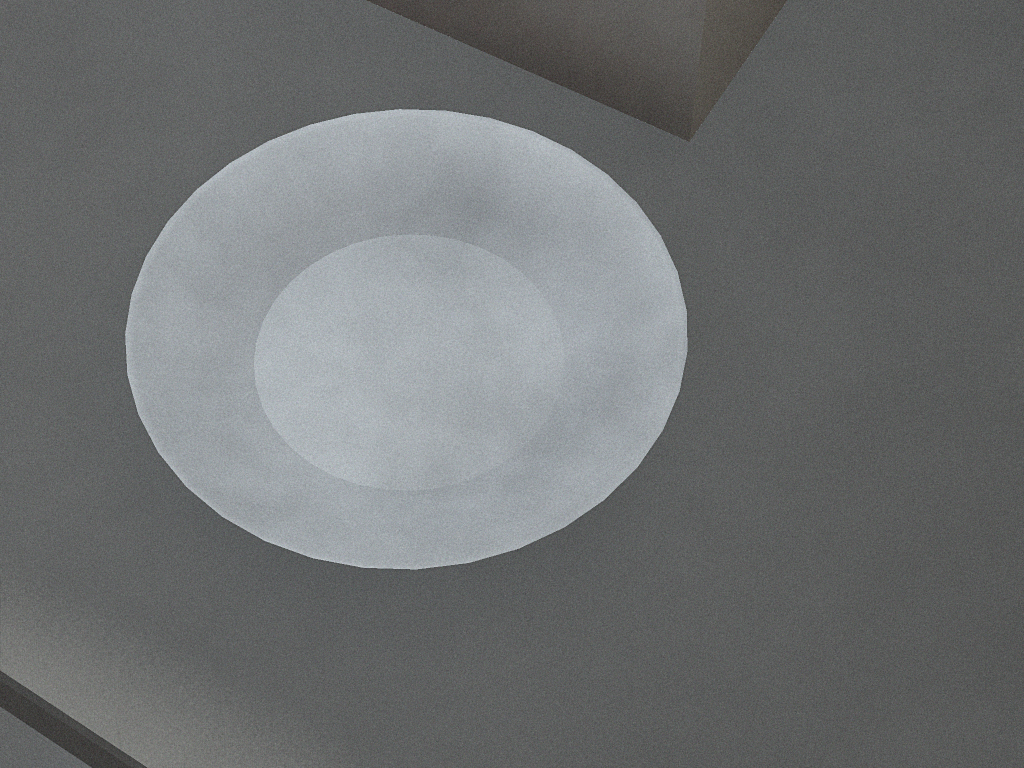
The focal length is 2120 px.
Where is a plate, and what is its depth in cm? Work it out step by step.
Position in the image: (406, 339)
Opposite edges: (125, 339), (686, 339)
Span in the image = 686 - 125 = 561 px
Physical span: about 17.5 cm
Distance = focal length * physical span / span in the image = 2120 * 17.5 / 561 = 66.1 cm
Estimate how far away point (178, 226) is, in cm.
68.9
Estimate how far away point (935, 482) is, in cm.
66.4
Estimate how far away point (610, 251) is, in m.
0.693
